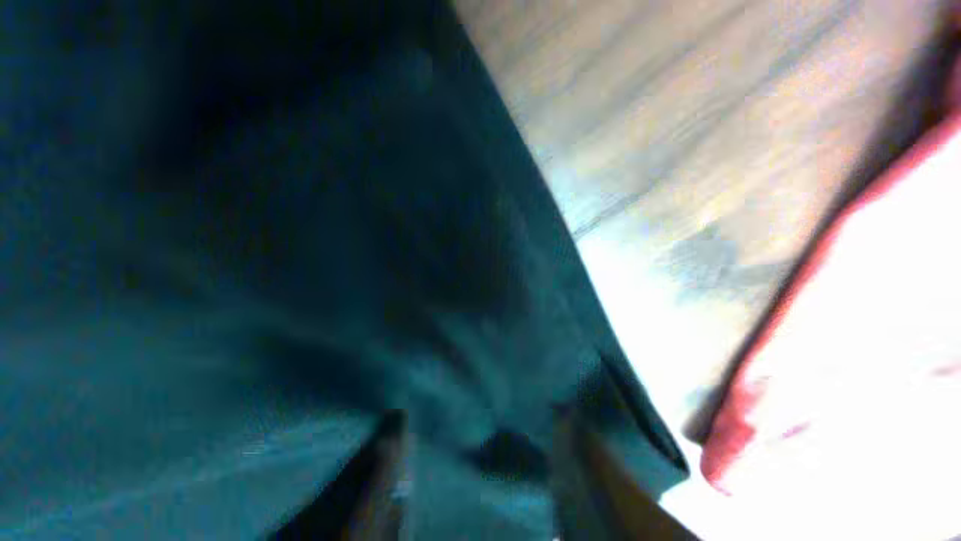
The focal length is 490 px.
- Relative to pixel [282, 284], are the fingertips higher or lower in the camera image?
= Lower
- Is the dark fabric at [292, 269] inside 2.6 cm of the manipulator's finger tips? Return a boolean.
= False
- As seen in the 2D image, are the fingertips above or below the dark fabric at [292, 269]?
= Below
